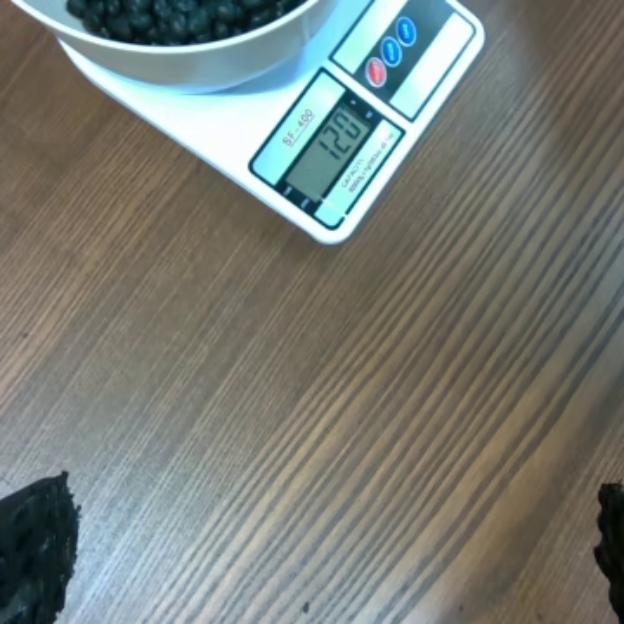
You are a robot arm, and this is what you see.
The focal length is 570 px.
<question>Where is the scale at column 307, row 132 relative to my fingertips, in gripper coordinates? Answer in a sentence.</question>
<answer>Using the gripper's own axes, the move from the fingertips to the scale at column 307, row 132 is 0.022 m to the left, 0.029 m up and 0.226 m forward.</answer>
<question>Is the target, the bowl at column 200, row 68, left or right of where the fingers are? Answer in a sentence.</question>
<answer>With the gripper as reference, the bowl sits to the left.</answer>
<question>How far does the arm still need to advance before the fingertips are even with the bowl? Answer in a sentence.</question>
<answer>Depth-wise, along the approach, the bowl lies in front of the fingers by 0.166 m.</answer>
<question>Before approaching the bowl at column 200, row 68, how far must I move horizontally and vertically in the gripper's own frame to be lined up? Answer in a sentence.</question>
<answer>To center the bowl at column 200, row 68 on the tool axis, the gripper moves 0.058 m to the left and 0.062 m up.</answer>
